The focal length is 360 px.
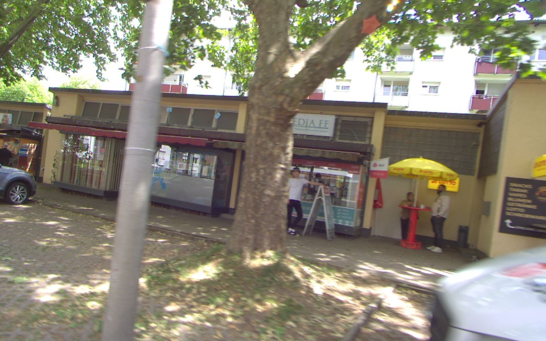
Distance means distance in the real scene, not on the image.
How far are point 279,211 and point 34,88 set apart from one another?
266 feet

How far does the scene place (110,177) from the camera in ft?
44.7

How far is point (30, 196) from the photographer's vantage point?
35.1 ft

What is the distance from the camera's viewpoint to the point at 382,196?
38.5ft

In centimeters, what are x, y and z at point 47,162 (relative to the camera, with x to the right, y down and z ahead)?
(-986, -33, 1526)

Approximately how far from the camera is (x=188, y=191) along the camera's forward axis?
12.1 m

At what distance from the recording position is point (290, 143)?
5426 mm

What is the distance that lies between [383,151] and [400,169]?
2180mm

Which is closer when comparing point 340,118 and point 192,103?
point 340,118

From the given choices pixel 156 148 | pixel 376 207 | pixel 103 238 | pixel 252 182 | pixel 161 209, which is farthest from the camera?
pixel 161 209

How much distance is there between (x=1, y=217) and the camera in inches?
324

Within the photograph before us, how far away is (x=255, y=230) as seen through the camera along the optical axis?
17.4ft

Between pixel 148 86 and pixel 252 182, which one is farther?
pixel 252 182

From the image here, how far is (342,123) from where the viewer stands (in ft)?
38.8

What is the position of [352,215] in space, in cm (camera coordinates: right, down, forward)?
(224, 123, 1035)

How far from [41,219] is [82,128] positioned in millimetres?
4514

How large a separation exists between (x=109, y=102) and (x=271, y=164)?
11981mm

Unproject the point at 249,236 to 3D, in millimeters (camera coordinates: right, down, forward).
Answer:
(-343, 939, 5275)

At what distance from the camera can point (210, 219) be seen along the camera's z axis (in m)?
11.5

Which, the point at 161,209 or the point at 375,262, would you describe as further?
the point at 161,209

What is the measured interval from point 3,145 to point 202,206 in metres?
13.3

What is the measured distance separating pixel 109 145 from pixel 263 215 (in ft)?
32.5

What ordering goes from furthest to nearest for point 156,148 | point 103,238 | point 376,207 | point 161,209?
1. point 161,209
2. point 376,207
3. point 103,238
4. point 156,148
